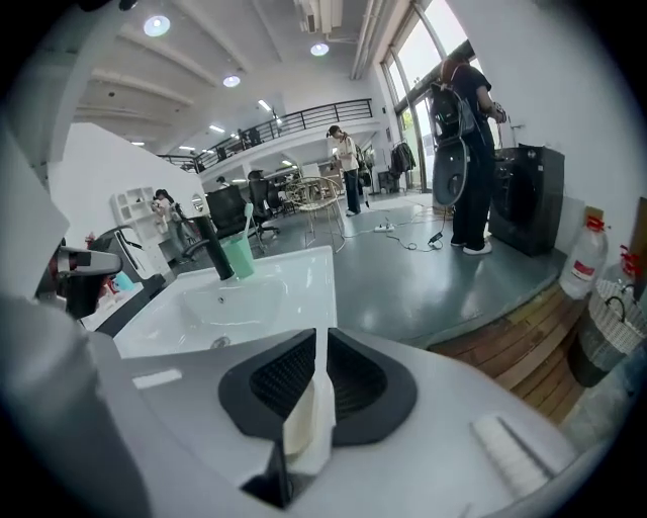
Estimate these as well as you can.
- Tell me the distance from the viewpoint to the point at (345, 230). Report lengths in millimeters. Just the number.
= 1981
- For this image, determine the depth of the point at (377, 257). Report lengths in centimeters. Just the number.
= 122.0
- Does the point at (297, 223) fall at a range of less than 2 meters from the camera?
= No
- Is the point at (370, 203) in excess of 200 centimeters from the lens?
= Yes
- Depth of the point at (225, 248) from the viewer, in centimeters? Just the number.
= 34.0
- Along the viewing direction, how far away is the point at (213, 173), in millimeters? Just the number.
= 4917
